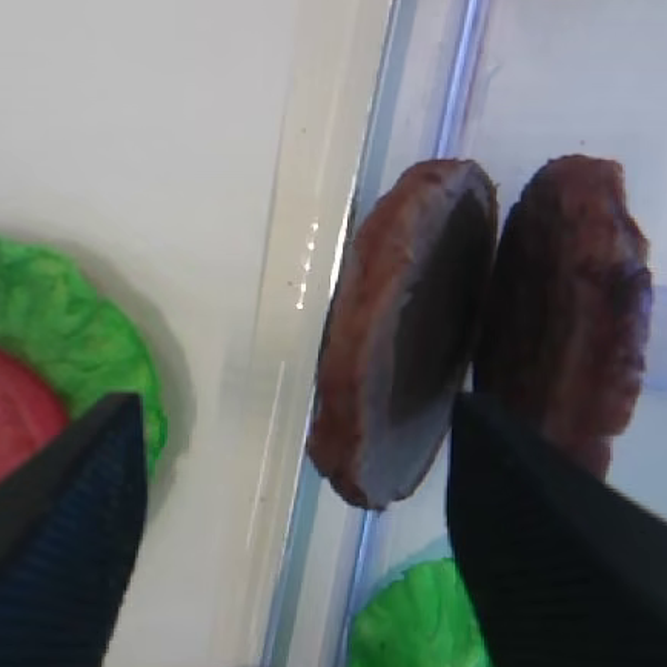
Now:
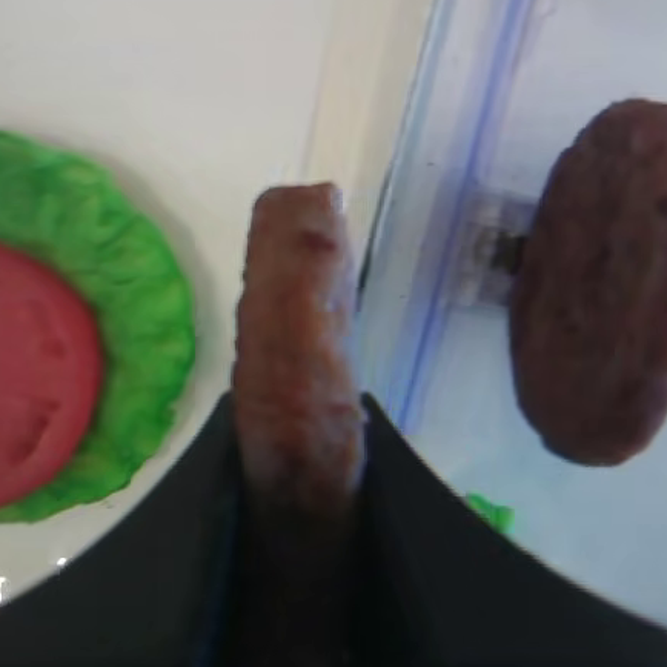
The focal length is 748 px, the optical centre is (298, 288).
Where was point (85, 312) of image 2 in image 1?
[55, 402]
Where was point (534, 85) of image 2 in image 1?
[487, 142]
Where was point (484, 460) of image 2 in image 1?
hidden
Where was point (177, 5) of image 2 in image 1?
[131, 97]
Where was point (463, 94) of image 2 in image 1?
[417, 157]
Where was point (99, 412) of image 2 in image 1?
hidden
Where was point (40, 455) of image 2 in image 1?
hidden
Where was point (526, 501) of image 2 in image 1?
hidden
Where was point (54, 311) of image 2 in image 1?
[24, 403]
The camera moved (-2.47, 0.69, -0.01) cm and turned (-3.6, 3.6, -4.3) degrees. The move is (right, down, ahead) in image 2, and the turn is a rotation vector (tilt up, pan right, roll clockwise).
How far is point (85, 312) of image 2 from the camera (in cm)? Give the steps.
In image 1: (55, 402)
Lens distortion: small
With the camera's turn undone = (55, 402) rotated by (3.6, -3.6, 4.3) degrees = (-3, 336)
Disparity in x = -3 − 85 = -88 px
Pixels from centre = -3 − 298 = -301 px
Depth = (focal length × move right − pixels from centre × move ahead) ÷ disparity = (748 × (-2.47) − (-301) × (-0.01)) ÷ (-88) = (-1847.56 − 3.01) ÷ (-88) = -1850.57 ÷ (-88) = 21.0 cm
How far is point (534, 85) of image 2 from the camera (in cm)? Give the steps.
In image 1: (487, 142)
Lens distortion: small
With the camera's turn undone = (487, 142) rotated by (3.6, -3.6, 4.3) degrees = (452, 108)
Disparity in x = 452 − 534 = -82 px
Pixels from centre = 452 − 298 = 154 px
Depth = (focal length × move right − pixels from centre × move ahead) ÷ disparity = (748 × (-2.47) − 154 × (-0.01)) ÷ (-82) = (-1847.56 − (-1.54)) ÷ (-82) = -1846.02 ÷ (-82) = 22.5 cm
